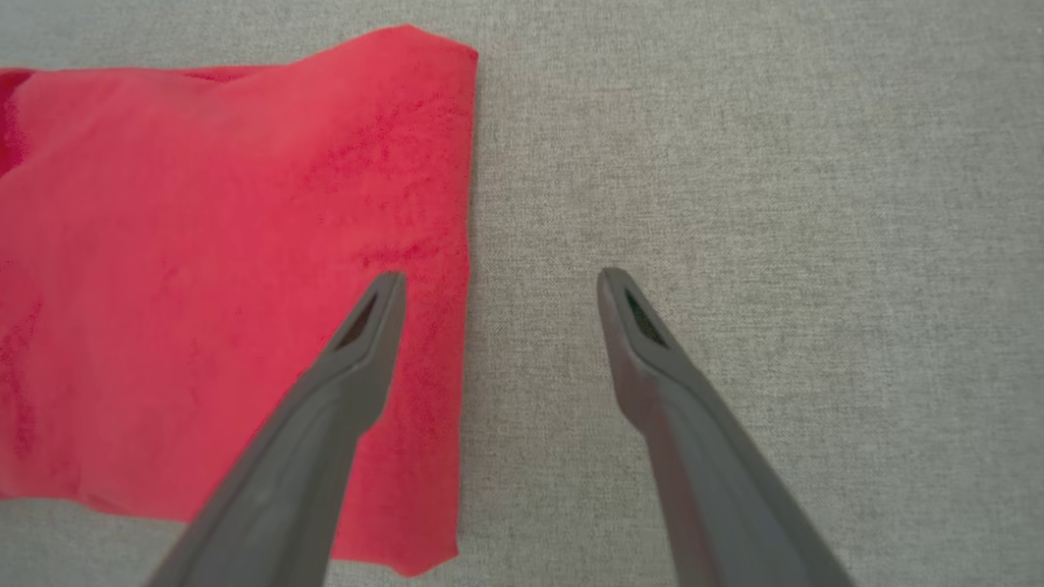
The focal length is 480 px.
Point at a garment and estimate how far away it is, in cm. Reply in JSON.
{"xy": [182, 273], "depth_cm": 15.4}
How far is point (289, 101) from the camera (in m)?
0.159
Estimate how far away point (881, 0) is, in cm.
17.3
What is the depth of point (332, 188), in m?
0.149
